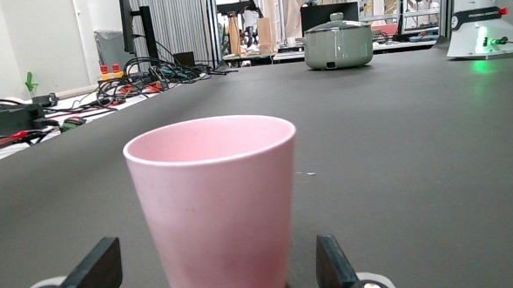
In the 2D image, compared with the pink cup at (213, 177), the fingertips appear lower.
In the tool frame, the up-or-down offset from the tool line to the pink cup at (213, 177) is 50 mm up.
